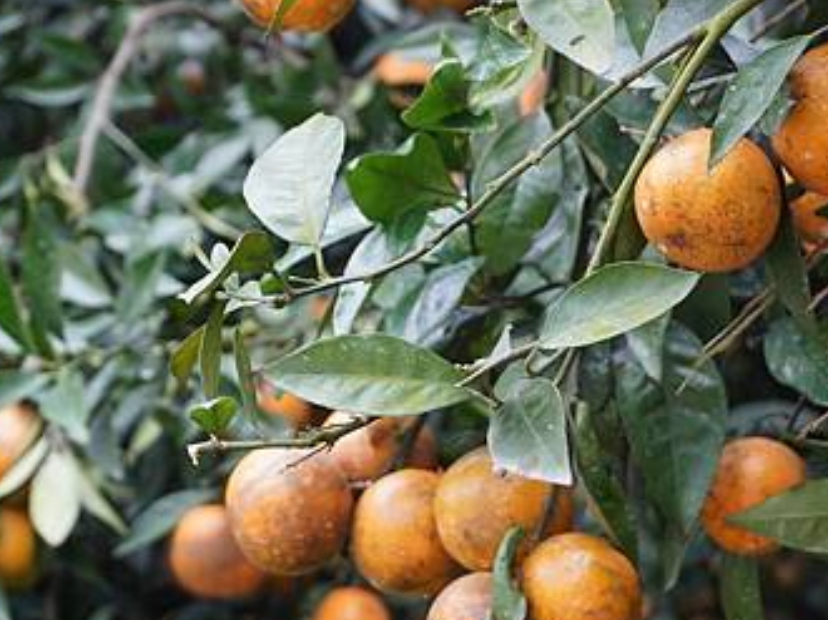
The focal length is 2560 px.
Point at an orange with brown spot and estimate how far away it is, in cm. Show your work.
Pixel: (708, 202)
Edge pixels: (636, 187), (779, 219)
Size in pixels = √((779 - 636)² + (219 - 187)²) = 147 px
True size ≈ 5.7 cm
Distance from the camera = focal length × true size / size in pixels = 2560 × 5.7 / 147 = 99.3 cm
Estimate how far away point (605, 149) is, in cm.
115.5
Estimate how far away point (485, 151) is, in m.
1.183
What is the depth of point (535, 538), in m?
1.052
